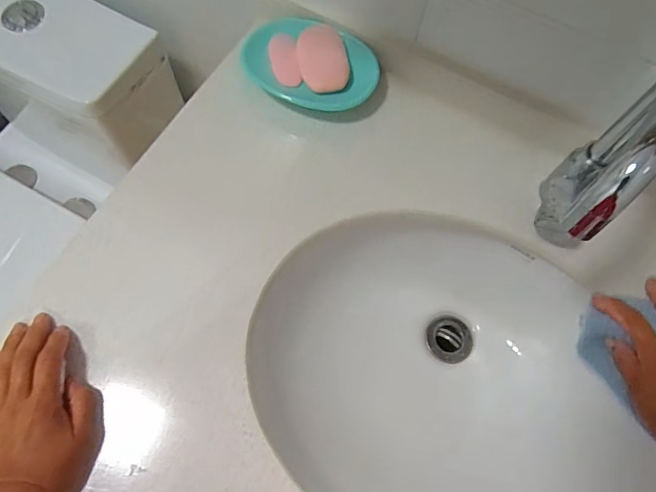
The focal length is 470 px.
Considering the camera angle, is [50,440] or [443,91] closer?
[50,440]

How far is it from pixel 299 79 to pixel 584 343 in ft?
1.325

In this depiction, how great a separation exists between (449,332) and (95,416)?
409mm

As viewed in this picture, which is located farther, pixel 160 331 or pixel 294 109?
pixel 294 109

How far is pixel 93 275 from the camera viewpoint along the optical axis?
0.450 meters

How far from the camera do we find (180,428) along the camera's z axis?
40.7 cm

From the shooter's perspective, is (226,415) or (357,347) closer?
(226,415)

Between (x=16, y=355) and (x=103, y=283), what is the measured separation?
0.091 m

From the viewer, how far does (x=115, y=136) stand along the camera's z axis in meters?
0.700

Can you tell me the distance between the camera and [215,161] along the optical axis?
51.0 cm

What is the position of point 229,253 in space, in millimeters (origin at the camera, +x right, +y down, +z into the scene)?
(-99, 8, 476)

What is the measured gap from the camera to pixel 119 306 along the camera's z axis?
44.3 centimetres

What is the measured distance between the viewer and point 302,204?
502 millimetres

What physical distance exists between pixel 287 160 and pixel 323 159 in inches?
1.57

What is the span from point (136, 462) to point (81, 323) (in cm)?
13.2

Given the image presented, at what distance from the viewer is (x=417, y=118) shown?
0.536 m

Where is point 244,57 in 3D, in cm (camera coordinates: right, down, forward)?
(-9.2, -20.9, 52.2)

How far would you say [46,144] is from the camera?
0.974 meters

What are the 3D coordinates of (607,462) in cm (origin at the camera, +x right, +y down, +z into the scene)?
(27.8, 21.6, 47.5)

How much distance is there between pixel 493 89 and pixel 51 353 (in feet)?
1.661

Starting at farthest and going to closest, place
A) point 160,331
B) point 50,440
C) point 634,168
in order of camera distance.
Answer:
point 160,331 > point 50,440 > point 634,168

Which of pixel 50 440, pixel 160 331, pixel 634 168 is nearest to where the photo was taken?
pixel 634 168

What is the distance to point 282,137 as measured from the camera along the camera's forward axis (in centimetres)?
51.0
